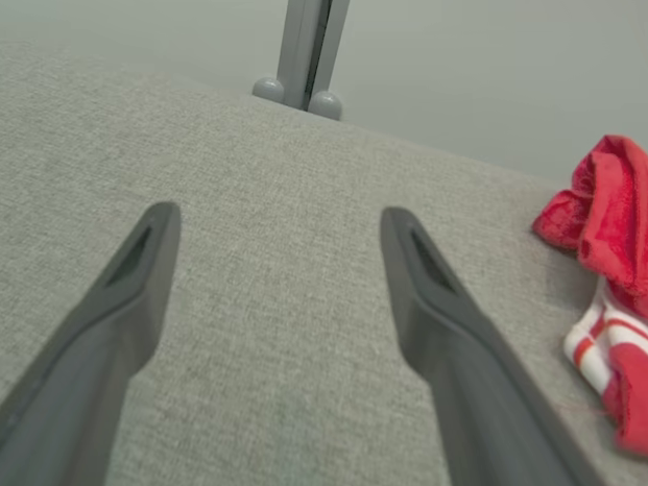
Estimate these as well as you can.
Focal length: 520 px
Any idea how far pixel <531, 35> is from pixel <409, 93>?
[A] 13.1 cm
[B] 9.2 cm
[A]
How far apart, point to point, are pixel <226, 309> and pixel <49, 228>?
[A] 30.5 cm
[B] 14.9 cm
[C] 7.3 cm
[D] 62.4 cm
[C]
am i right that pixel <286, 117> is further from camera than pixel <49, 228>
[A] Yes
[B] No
[A]
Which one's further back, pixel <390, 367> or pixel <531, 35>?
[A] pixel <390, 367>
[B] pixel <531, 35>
[B]
